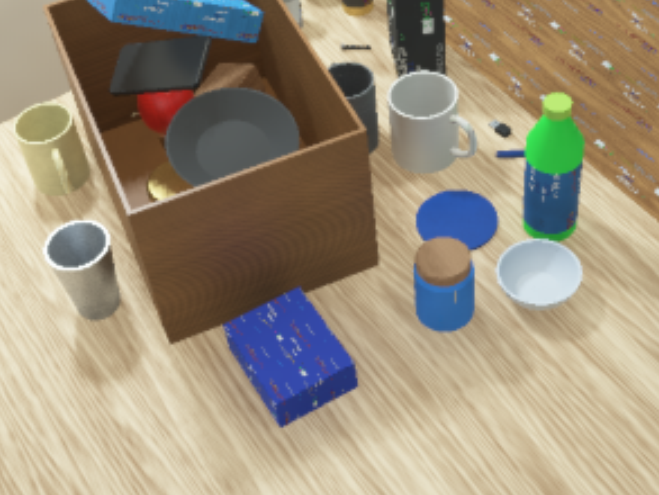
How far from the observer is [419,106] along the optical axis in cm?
150.3

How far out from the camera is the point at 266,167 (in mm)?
1204

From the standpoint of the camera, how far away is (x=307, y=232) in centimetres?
129.9

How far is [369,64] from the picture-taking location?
1.623 meters

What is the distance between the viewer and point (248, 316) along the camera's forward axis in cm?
130.0

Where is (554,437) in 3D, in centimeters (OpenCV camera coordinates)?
(23.1, 19.5, 121.9)

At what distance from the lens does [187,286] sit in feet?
4.215

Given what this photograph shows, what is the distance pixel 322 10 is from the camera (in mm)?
1710

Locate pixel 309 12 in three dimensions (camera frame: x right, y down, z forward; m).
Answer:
(-0.029, -0.342, 1.710)

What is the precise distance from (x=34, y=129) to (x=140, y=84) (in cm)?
19.3

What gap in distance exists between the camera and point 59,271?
4.250ft

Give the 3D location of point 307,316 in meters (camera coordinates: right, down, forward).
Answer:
(-0.025, 0.075, 1.293)

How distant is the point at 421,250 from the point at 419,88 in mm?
291

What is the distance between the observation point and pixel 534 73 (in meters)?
2.486
